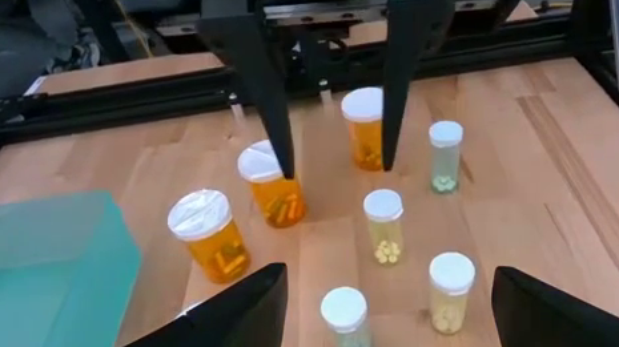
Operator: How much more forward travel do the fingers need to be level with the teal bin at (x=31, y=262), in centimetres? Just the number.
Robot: 25.2
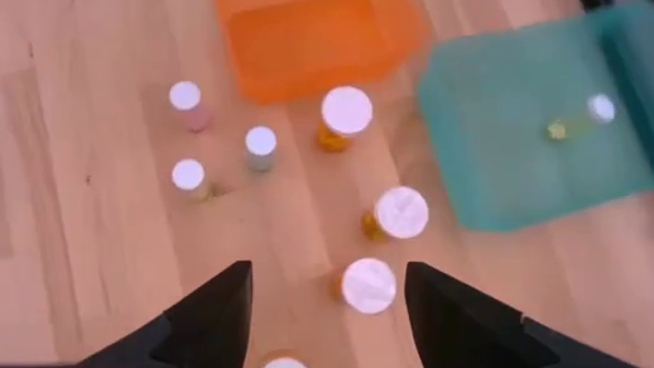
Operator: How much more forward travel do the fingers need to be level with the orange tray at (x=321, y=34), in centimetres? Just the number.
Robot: 37.9
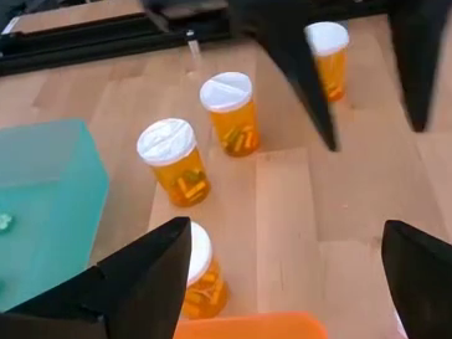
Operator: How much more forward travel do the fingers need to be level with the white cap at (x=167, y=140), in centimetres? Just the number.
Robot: 20.5
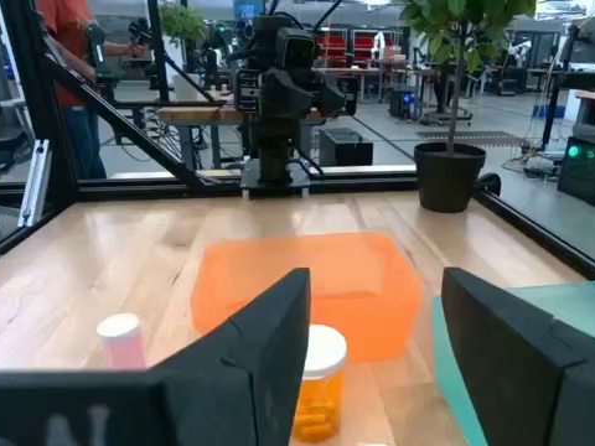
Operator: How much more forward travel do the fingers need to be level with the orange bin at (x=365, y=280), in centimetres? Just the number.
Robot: 29.8
